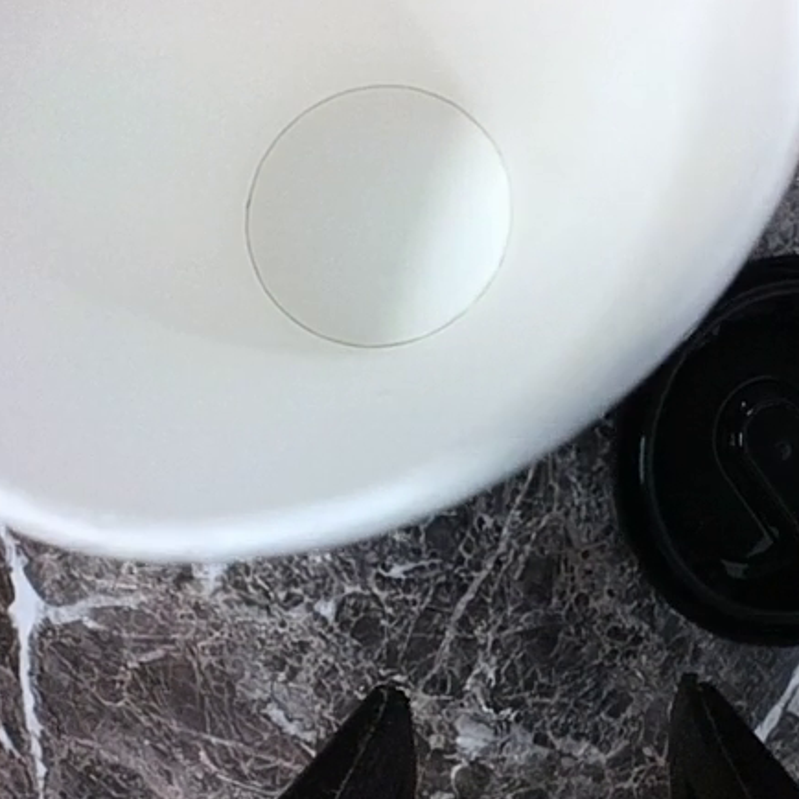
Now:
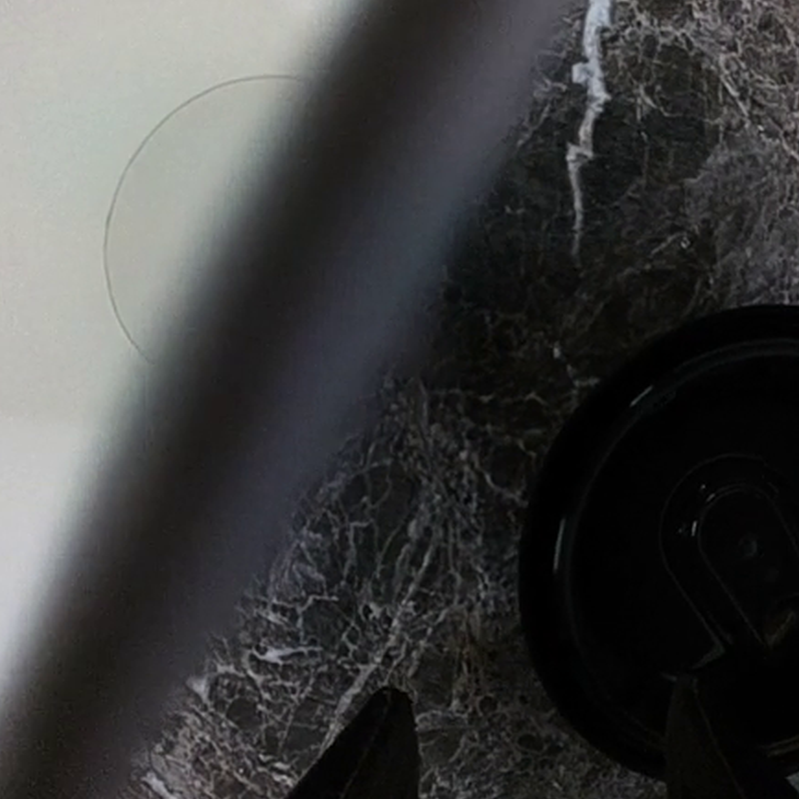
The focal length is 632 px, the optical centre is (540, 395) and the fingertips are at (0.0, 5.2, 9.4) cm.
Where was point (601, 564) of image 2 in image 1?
[672, 466]
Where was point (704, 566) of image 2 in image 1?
[751, 468]
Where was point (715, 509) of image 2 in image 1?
[754, 420]
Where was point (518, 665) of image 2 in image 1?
[606, 562]
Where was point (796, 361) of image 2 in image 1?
out of view
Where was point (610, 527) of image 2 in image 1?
[677, 437]
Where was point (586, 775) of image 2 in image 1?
[663, 664]
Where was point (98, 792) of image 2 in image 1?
[215, 732]
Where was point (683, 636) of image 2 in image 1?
[740, 529]
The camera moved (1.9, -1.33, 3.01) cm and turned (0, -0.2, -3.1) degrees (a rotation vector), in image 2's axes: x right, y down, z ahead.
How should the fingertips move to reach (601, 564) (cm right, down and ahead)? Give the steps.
Match in image 1: (672, 466)
Lens distortion: small
Corrected for the turn = (672, 466) rotated by (0, 0.2, 3.1) degrees = (670, 473)
Shift in y = 473 - 564 = -91 px
Pixels from centre = 473 - 395 = 78 px
Depth = (focal length * move down - pixels from centre * move ahead) / shift = (632 * (-1.33) - 78 * 3.01) / (-91) = (-840.56 - 234.78) / (-91) = -1075.34 / (-91) = 11.8 cm
Right of the camera = (x - centre x) * depth / focal length = (601 - 540) * 11.8 / 632 = 1.1 cm
Down from the camera = (y - centre y) * depth / focal length = (564 - 395) * 11.8 / 632 = 3.2 cm
From the fingertips = (right, down, depth) - fingertips = (1.1, 3.2, 11.8) - (0.0, 5.2, 9.4) = (1.1, -2.0, 2.4) cm
If I closed now, would that point be between the fingertips? no
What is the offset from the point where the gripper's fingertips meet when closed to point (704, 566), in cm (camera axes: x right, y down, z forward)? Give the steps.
Match in image 1: (751, 468)
Lens distortion: small
Corrected for the turn = (751, 468) rotated by (0, 0.2, 3.1) degrees = (749, 479)
Shift in y = 479 - 566 = -87 px
Pixels from centre = 479 - 395 = 84 px
Depth = (focal length * move down - pixels from centre * move ahead) / shift = (632 * (-1.33) - 84 * 3.01) / (-87) = (-840.56 - 252.84) / (-87) = -1093.4 / (-87) = 12.6 cm
Right of the camera ~ 3.4 cm
Down from the camera ~ 3.6 cm
From the fingertips = (right, down, depth) - fingertips = (3.4, 3.6, 12.6) - (0.0, 5.2, 9.4) = (3.4, -1.6, 3.2) cm
If I closed now, would that point be between the fingertips? no
